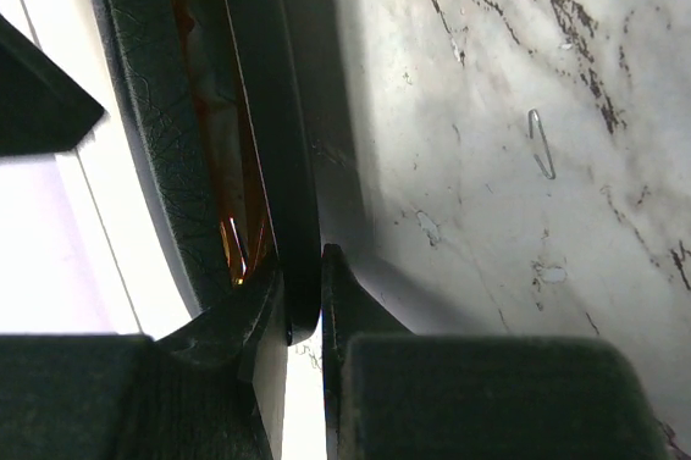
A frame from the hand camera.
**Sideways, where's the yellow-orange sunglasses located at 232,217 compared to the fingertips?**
Left: 24mm.

